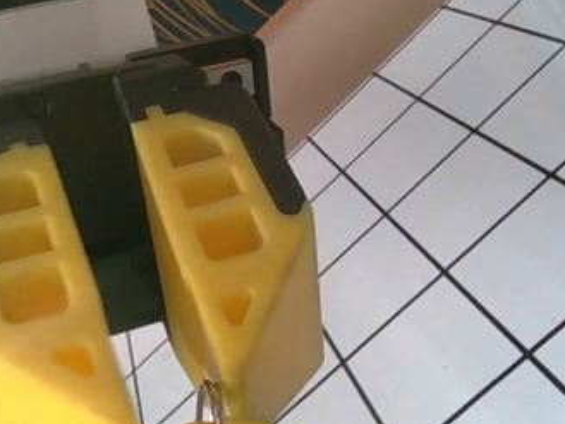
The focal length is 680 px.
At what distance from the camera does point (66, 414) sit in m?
0.094

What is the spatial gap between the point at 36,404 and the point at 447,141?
0.541 metres

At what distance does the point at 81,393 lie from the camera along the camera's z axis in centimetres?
9.3

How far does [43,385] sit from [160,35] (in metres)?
0.684

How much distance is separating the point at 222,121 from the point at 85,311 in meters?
0.051

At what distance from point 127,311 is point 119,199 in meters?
0.031

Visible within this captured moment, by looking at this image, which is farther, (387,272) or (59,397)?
(387,272)

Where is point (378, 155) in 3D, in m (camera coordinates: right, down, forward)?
(0.089, -0.054, 0.656)

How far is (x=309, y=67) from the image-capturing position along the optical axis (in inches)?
31.49

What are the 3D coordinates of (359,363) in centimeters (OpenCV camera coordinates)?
(5.5, 11.1, 50.6)

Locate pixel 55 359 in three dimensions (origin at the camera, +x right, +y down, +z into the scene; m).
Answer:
(-0.033, 0.022, 0.096)

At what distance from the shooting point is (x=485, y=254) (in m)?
0.494

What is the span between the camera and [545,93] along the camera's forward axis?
1.827 feet

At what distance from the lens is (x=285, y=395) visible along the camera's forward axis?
11.2cm

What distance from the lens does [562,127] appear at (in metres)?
0.520

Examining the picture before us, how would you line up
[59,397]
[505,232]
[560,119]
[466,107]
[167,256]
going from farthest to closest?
[466,107], [560,119], [505,232], [167,256], [59,397]

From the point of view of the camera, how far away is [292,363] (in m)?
0.114

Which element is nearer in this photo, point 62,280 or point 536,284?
point 62,280

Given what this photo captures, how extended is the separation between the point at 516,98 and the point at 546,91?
2.7 cm

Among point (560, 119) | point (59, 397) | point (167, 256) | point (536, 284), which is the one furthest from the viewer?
point (560, 119)

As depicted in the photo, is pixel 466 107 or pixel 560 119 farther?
pixel 466 107

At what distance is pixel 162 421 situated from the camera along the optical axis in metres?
0.618

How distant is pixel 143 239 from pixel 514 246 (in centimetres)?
36.9
